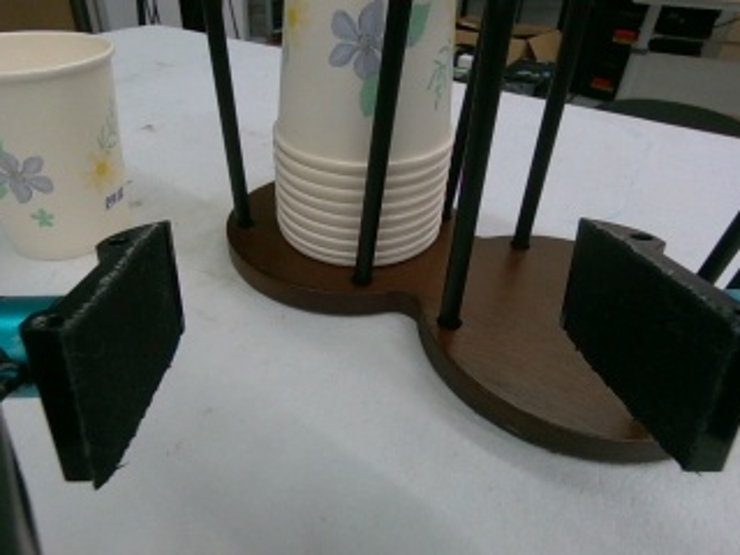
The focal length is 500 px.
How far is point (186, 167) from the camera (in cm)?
29.6
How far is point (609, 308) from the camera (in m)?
0.094
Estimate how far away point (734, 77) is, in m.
1.382
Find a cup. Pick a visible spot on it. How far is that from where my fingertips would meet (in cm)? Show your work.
Where the fingertips would meet: pixel (372, 315), depth ≈ 11.2 cm
Cup: pixel (17, 86), depth ≈ 17.2 cm
Forward = object depth - fingertip depth = 17.2 - 11.2 = 6.0 cm
Right of the fingertips ≈ -11.8 cm
Down from the fingertips ≈ -7.5 cm
Distance = √(forward² + right² + down²) = √(6.0² + (-11.8)² + (-7.5)²) = 15.2 cm
